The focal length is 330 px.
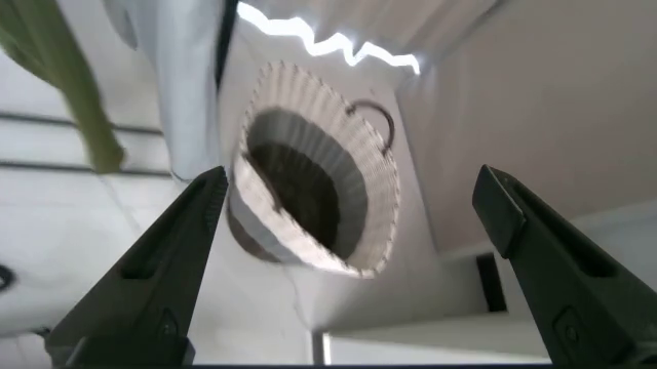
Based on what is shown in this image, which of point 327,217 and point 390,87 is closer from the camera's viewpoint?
point 327,217

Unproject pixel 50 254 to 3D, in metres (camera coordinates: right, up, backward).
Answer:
(-0.717, -0.188, -0.849)

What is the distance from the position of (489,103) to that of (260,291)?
1.047 m

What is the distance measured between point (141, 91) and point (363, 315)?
107.3cm

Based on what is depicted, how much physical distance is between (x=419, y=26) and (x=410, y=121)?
0.423m

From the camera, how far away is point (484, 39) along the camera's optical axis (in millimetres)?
1264

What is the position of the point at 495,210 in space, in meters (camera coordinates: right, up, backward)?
(0.089, -0.015, -0.173)

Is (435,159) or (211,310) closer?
(211,310)

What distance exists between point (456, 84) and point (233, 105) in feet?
2.958

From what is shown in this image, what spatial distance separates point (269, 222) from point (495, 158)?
860 mm

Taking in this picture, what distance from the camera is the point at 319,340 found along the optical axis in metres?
1.062

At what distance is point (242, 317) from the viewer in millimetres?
985

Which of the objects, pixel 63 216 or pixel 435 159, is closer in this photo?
pixel 63 216

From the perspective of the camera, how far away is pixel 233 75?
4.104ft

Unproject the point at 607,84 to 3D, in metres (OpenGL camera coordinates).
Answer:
(0.765, 0.267, -0.884)

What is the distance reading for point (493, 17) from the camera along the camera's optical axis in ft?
4.057

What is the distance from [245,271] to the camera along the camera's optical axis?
3.411 feet

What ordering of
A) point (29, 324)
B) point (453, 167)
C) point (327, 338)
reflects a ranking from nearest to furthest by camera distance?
1. point (29, 324)
2. point (327, 338)
3. point (453, 167)

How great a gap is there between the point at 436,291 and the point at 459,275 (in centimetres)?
14.7

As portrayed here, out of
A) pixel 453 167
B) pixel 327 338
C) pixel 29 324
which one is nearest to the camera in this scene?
pixel 29 324

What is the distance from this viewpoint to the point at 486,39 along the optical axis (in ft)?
4.130

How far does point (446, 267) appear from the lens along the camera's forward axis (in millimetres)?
1384

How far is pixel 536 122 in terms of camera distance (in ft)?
3.453
